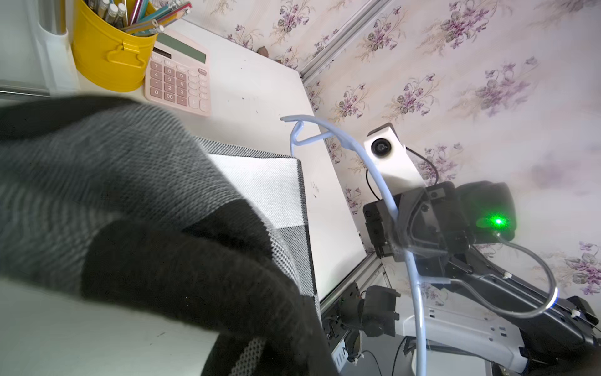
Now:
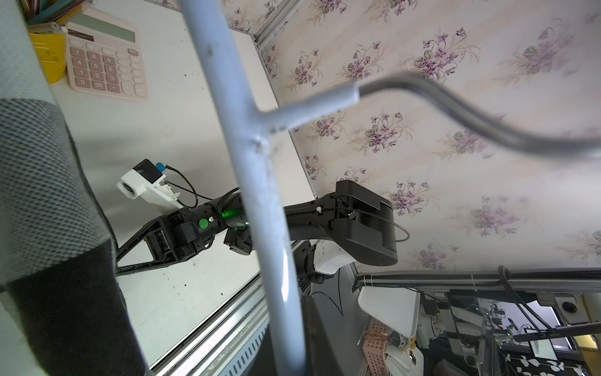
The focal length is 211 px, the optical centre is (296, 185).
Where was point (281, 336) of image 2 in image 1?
moved
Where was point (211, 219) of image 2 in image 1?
moved
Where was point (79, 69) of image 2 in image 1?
[155, 80]
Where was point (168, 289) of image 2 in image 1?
hidden
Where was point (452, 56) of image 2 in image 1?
[522, 84]
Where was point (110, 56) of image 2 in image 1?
[183, 73]
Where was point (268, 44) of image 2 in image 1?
[313, 81]
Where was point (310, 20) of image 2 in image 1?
[357, 58]
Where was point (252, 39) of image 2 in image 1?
[299, 75]
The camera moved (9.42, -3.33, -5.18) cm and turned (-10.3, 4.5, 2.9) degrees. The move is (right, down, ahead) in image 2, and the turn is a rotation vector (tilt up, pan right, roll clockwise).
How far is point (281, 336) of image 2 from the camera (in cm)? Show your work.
Same point in image 1: it moved, so can't triangulate
Estimated depth ≈ 6.2 cm
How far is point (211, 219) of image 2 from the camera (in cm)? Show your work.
Same point in image 1: it moved, so can't triangulate
Estimated depth ≈ 34.5 cm
